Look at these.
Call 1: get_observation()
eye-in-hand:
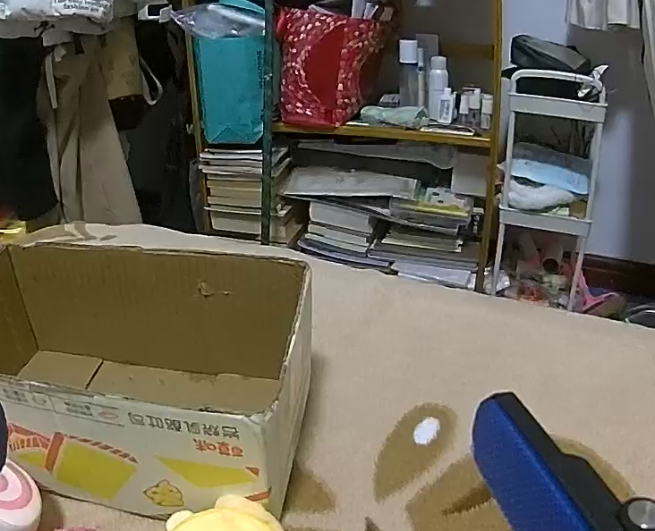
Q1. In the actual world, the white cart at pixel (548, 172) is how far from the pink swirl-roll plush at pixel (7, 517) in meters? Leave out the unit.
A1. 1.078

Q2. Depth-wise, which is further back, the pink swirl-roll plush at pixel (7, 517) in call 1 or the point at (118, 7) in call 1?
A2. point at (118, 7) in call 1

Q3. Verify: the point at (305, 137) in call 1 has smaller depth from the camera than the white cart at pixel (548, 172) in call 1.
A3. No

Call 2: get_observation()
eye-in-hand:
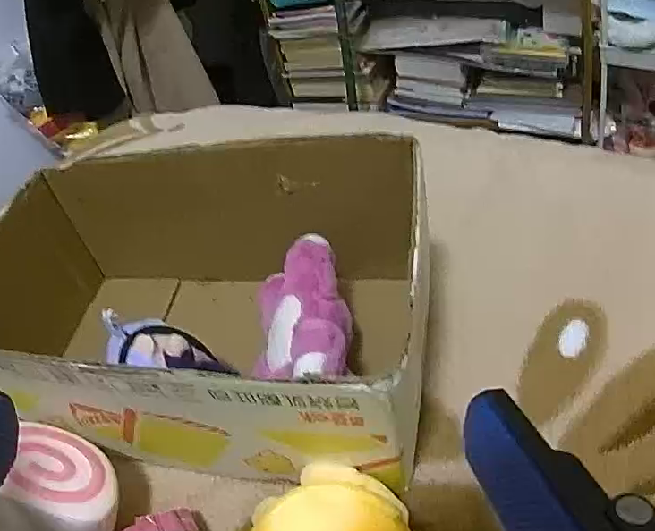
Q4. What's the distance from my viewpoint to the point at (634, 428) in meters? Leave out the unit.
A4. 0.249

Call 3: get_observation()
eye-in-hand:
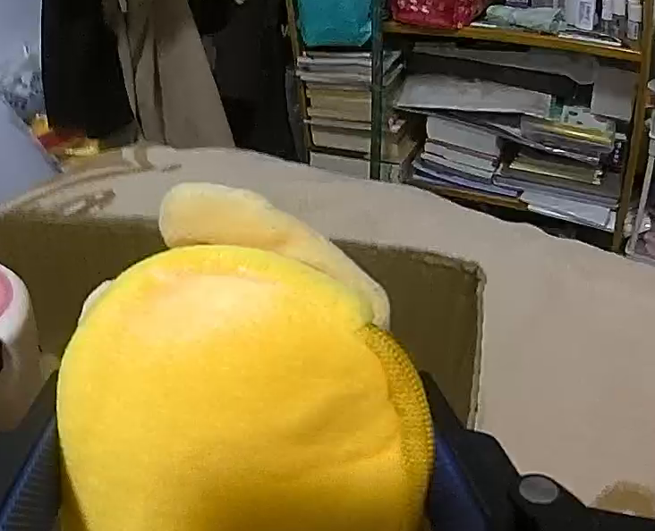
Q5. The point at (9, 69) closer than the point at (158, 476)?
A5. No

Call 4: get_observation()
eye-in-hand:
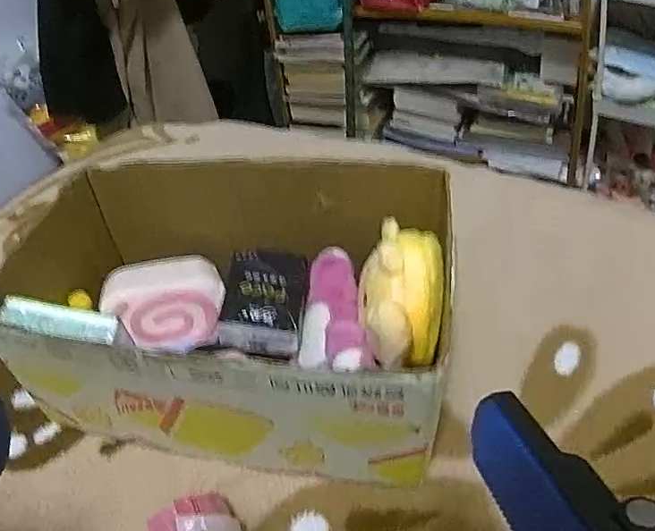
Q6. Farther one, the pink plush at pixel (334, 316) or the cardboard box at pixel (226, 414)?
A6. pink plush

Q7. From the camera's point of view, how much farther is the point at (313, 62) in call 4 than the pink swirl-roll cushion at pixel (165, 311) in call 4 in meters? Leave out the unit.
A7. 0.803

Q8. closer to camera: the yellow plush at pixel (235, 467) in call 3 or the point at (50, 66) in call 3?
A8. yellow plush at pixel (235, 467) in call 3

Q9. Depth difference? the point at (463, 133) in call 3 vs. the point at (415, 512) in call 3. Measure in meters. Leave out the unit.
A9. 0.923

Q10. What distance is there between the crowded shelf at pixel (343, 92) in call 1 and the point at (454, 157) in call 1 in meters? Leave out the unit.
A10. 0.279

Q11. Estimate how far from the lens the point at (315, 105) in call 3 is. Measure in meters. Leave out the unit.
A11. 1.078

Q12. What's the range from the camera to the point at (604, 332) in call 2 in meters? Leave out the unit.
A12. 0.297

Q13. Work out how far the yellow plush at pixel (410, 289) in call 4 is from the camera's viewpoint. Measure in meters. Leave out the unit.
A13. 0.261

